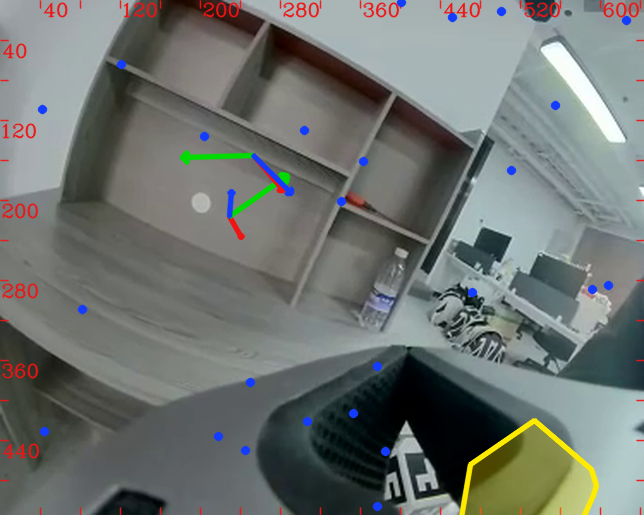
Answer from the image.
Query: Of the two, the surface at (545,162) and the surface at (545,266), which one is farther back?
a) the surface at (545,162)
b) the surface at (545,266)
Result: a)
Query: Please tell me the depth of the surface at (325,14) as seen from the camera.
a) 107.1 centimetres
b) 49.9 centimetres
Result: b)
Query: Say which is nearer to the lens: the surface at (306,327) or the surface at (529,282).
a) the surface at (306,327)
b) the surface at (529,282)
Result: a)
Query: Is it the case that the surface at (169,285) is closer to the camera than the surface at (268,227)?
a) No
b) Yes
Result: b)
